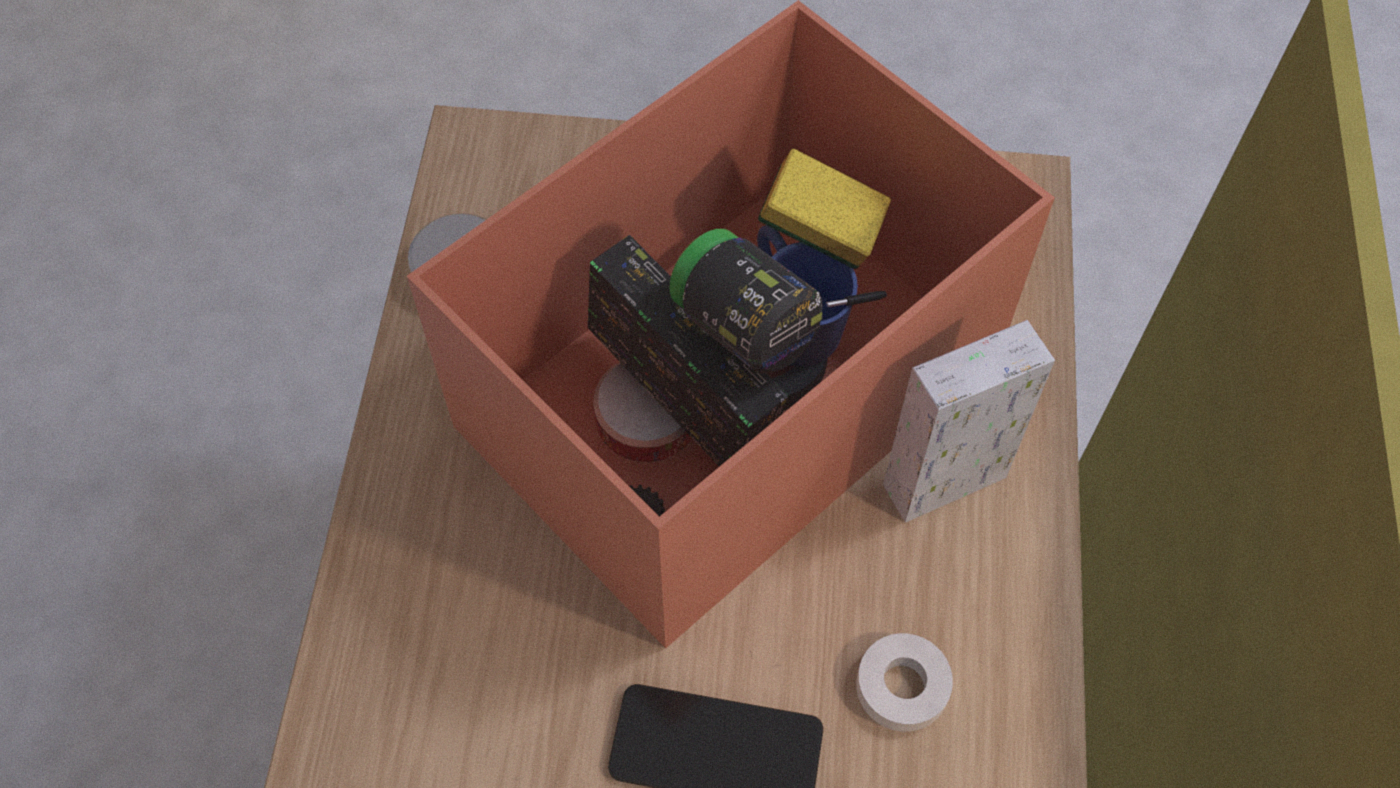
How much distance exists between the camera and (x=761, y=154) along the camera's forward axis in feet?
4.11

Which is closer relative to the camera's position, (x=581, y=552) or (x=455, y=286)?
(x=455, y=286)

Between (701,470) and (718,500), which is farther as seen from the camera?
(701,470)

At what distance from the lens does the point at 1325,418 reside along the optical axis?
1049 millimetres

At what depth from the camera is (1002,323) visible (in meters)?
1.17

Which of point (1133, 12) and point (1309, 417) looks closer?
point (1309, 417)

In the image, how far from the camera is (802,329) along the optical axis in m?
1.03

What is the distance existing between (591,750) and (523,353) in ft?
1.06

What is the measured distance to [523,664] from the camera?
1.10m

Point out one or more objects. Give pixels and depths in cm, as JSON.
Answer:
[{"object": "sponge", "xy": [824, 209], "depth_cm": 112.2}, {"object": "jar", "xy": [746, 300], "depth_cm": 100.4}]

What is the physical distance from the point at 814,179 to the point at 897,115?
0.08 m

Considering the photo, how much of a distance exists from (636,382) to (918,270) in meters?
0.26

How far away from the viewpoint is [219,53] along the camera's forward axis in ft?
7.65

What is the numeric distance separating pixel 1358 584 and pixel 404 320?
0.77 metres

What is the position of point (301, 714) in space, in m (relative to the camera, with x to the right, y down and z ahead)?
(-0.295, 0.237, 1.080)

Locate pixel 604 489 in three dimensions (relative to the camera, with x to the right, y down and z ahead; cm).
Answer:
(-6.2, 6.2, 95.4)

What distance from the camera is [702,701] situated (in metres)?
1.08

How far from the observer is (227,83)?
7.551ft
